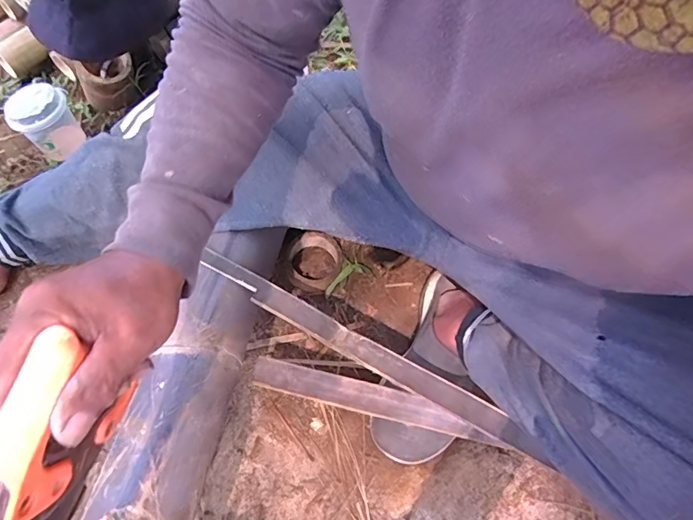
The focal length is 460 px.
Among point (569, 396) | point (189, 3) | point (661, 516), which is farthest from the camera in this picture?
point (569, 396)

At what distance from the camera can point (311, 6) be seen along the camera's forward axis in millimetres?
290

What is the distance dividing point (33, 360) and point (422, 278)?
1.758ft

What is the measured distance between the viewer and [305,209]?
505 millimetres

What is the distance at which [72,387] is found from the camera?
0.745 feet

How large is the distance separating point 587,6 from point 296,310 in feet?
1.32

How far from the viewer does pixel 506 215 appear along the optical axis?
29.9 cm

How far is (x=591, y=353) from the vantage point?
34.5 cm

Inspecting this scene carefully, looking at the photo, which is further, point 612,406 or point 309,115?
point 309,115

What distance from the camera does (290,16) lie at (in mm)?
299

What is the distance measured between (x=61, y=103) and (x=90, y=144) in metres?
0.17

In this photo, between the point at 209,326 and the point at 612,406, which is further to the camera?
the point at 209,326

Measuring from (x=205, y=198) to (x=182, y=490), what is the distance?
27.9 centimetres

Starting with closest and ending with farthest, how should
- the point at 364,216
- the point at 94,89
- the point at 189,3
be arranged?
the point at 189,3 → the point at 364,216 → the point at 94,89

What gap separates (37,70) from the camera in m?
0.80

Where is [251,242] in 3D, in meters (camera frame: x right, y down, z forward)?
(-0.118, -0.022, 0.554)

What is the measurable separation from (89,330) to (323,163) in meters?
0.31

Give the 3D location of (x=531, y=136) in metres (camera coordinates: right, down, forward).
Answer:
(0.089, -0.060, 0.230)

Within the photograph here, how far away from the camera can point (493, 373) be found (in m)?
0.48

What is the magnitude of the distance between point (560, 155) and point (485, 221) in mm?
106

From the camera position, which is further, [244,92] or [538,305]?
[538,305]

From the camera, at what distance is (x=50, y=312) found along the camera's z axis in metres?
0.23

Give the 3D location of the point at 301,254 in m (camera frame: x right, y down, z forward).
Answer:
(-0.069, -0.008, 0.688)
